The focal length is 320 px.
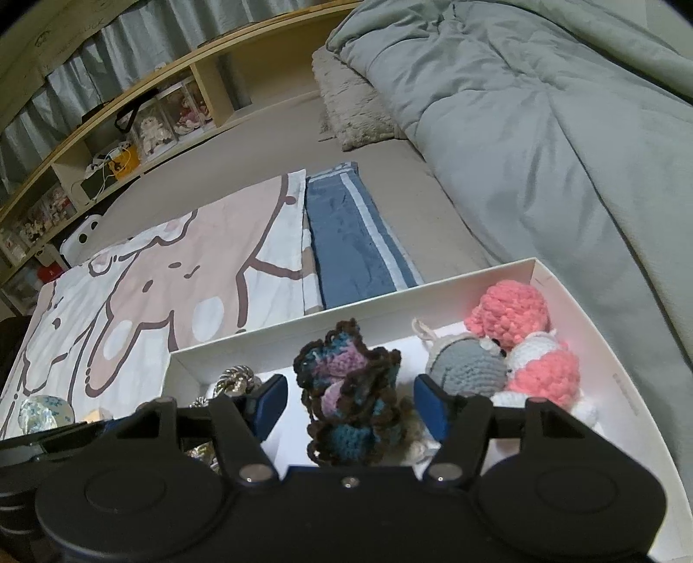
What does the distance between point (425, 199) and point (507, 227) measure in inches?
6.22

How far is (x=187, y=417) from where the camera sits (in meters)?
0.083

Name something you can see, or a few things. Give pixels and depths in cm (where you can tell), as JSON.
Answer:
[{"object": "blue towel", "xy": [351, 242], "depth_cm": 34.5}, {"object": "white box", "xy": [269, 341], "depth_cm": 24.0}, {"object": "grey duvet", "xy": [541, 129], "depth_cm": 25.0}, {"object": "shiny ball", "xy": [43, 413]}]

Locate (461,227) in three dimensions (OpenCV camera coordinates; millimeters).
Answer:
(125, -85, 356)

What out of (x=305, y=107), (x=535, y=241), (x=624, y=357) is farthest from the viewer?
(x=305, y=107)

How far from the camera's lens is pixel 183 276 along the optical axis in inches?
15.49

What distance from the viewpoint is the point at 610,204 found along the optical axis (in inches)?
6.86

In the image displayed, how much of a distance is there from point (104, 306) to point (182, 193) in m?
0.336

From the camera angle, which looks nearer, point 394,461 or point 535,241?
point 394,461

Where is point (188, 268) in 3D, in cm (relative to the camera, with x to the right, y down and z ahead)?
(-22.8, -4.4, 40.2)

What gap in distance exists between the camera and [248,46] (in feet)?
2.811

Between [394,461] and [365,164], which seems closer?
[394,461]

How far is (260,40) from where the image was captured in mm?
847

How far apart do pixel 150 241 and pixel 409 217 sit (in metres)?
0.446

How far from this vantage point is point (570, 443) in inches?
2.24

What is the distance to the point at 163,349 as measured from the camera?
31.3 cm

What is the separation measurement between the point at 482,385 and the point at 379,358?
6.4cm

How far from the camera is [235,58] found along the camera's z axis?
0.882 meters
